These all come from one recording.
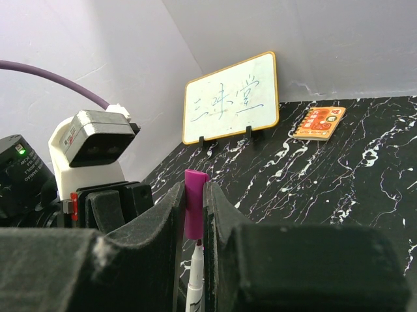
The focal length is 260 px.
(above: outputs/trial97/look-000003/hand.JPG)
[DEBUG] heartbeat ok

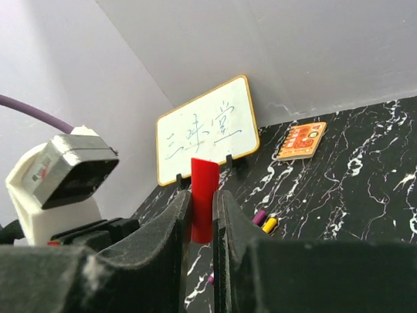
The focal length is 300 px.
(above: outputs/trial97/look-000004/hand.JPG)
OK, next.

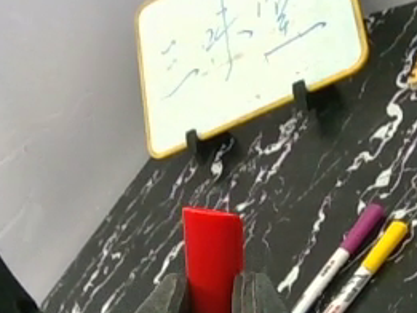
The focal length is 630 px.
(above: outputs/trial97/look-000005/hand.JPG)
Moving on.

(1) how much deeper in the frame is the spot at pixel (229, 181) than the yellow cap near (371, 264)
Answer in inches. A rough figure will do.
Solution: 9 inches
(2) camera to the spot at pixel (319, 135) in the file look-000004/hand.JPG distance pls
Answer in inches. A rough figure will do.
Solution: 23 inches
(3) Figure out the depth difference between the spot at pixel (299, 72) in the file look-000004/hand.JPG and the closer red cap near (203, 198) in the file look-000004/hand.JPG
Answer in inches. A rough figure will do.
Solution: 20 inches
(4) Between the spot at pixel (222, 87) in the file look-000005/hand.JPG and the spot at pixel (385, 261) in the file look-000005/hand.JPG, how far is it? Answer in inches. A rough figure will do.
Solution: 13 inches
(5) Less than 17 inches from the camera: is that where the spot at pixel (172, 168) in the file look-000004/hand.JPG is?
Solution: no
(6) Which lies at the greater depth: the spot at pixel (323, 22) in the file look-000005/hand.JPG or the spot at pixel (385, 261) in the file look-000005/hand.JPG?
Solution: the spot at pixel (323, 22) in the file look-000005/hand.JPG
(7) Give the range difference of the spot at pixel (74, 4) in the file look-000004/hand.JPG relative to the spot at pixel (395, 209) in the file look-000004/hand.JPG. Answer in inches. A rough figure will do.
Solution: 17 inches
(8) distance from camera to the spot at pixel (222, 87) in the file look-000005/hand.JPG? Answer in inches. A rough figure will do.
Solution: 28 inches
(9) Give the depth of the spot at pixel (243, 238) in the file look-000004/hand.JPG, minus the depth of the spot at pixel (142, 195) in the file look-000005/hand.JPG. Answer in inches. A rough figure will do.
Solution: -28 inches
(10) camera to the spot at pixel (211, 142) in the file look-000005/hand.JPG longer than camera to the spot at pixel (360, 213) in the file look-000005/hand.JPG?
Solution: yes
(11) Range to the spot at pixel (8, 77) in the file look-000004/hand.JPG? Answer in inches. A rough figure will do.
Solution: 27 inches
